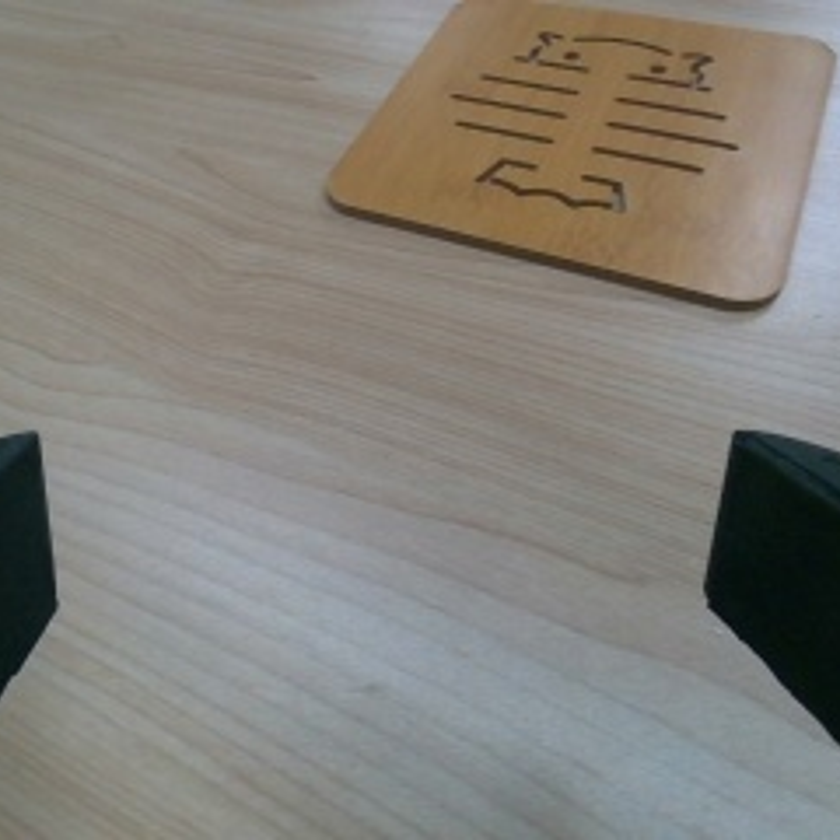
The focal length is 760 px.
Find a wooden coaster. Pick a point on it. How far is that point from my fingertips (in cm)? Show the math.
Where the fingertips would meet: at (377, 463), depth: about 11.2 cm
Wooden coaster: at (589, 138), depth: about 25.3 cm
Ahead = object depth - fingertip depth = 25.3 - 11.2 = 14.1 cm
Right of the fingertips: about 8.2 cm
Down from the fingertips: about -10.0 cm
Distance = sqrt(ahead^2 + right^2 + down^2) = sqrt(14.1^2 + 8.2^2 + (-10.0)^2) = 19.1 cm
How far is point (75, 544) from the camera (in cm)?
18.9
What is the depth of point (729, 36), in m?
0.278
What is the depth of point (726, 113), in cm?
25.3
